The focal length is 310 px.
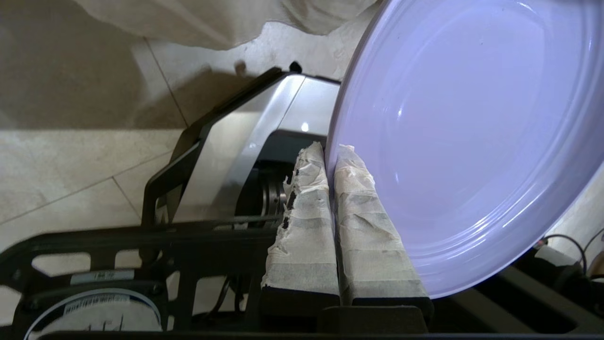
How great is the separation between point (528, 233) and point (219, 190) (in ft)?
1.31

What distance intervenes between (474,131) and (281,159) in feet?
1.21

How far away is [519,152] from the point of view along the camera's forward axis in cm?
19.3

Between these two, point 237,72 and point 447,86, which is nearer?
point 447,86

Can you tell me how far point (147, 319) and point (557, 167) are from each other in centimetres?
30.2

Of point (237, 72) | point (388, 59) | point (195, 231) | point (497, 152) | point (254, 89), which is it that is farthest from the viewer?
point (237, 72)

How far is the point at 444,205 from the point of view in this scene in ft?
0.63

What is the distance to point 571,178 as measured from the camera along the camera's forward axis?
0.620 ft

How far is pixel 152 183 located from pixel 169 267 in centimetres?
23.6

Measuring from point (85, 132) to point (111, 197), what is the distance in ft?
0.47

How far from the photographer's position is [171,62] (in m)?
0.60

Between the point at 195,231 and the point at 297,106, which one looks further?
the point at 297,106

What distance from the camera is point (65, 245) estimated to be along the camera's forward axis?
0.22 metres

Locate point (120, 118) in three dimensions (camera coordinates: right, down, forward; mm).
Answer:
(-358, -111, 598)

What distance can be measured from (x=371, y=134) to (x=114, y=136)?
61.3 centimetres

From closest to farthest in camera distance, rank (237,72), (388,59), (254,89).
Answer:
(388,59)
(254,89)
(237,72)

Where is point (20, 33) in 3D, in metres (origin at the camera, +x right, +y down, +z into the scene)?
(-0.452, -0.226, 0.486)

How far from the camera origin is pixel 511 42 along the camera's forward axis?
156 mm

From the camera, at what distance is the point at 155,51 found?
1.918 feet

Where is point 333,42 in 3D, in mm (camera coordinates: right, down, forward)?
(75, -319, 738)

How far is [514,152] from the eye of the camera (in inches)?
7.57

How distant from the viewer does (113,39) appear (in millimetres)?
548

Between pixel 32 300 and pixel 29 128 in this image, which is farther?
pixel 29 128
